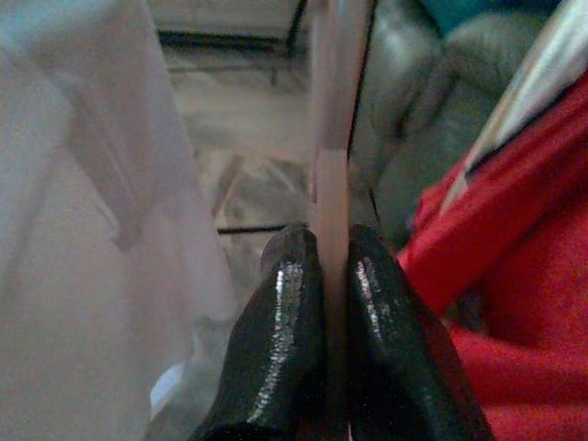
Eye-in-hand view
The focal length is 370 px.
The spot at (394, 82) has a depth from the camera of 71.5 centimeters.
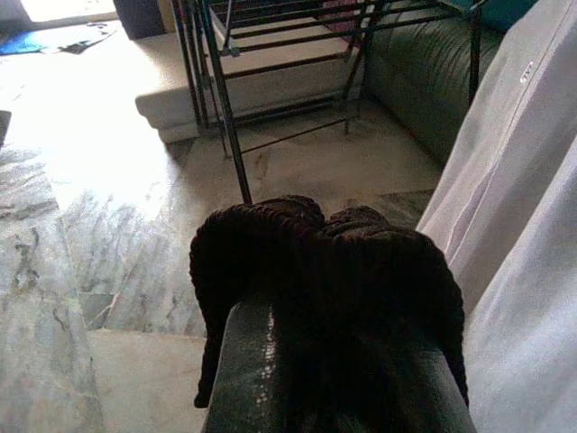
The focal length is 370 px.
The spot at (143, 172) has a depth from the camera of 115.5 centimeters.
